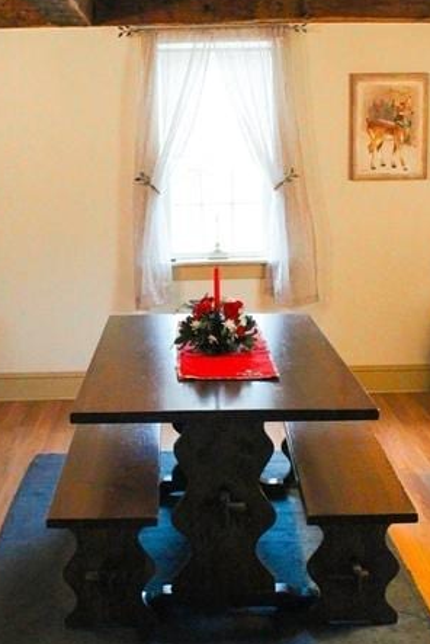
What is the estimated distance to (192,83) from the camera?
5.54m

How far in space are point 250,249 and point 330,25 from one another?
1.42 metres

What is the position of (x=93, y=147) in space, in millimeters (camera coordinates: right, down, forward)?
(-743, -1065, 5651)

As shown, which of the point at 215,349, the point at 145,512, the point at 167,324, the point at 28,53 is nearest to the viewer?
the point at 145,512

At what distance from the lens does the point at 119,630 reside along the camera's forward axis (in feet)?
9.85

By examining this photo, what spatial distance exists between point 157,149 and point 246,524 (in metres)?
3.12

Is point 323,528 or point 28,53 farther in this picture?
point 28,53

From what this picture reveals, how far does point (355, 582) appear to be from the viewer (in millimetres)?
2994

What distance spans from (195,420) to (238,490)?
1.00 ft

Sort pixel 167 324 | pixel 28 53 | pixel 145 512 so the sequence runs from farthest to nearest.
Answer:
pixel 28 53 > pixel 167 324 > pixel 145 512

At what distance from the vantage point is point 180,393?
10.0 ft

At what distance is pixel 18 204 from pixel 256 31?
177cm

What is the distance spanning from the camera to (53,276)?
5.79m

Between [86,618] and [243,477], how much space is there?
70 centimetres

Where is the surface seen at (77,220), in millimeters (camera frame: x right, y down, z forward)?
(-856, -632, 5736)

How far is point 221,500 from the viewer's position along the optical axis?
3.00m

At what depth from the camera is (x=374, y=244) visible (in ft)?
19.1

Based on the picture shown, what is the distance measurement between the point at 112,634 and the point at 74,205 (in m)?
3.29

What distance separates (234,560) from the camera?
306 centimetres

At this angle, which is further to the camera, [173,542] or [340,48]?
[340,48]

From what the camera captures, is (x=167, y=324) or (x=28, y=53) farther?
(x=28, y=53)

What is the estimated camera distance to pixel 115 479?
10.3 ft

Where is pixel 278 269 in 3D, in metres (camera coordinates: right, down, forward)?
(0.39, -0.32, 5.73)
